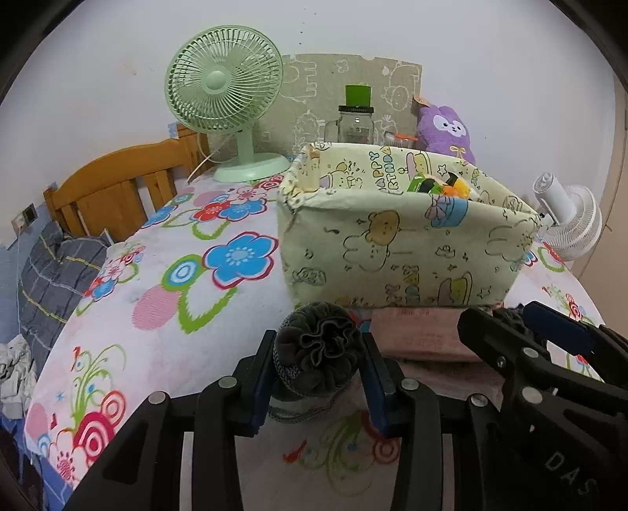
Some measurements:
is the camera less than 14 in away from the floral tablecloth near (165, 299)
(Y/N)
Y
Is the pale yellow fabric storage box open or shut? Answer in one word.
Open
If I'm looking through this camera, how far away is the spot at (167, 233)?
11.7 in
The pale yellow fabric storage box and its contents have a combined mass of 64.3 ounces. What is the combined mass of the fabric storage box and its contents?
The fabric storage box and its contents have a combined mass of 64.3 ounces.
What's the z-distance of the spot at (210, 410) from the camera?
2.4 in
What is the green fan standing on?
The table with the floral cloth
quick q: the green desk fan near (224, 87) under 6 in from the cam? (Y/N)
N
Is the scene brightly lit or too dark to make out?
Brightly lit
